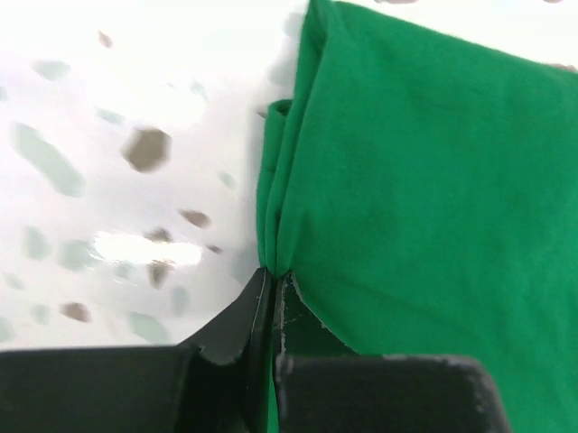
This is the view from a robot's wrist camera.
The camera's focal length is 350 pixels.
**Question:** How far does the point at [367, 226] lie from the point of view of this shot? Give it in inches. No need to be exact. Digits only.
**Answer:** 6

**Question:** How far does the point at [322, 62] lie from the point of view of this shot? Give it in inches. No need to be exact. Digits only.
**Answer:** 5

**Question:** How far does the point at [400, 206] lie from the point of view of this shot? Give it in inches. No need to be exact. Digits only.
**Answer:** 6

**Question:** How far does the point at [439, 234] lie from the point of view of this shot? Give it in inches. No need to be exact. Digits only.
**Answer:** 6

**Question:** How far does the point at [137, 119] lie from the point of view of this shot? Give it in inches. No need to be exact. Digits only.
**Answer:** 5

